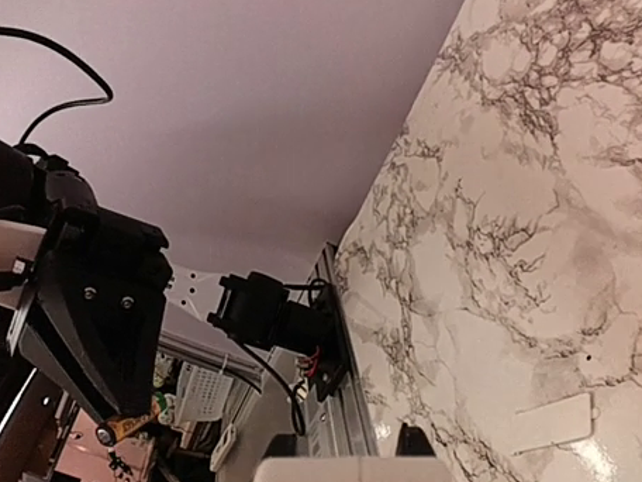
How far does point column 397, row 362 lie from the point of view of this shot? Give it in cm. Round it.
approximately 44 cm
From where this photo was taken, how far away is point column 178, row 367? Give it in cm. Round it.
approximately 133 cm
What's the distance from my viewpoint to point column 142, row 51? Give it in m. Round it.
approximately 0.66 m
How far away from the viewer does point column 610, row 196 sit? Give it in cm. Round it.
approximately 25 cm
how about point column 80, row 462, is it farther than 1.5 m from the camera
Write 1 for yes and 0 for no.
1
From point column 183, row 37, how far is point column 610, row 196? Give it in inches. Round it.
approximately 24 in
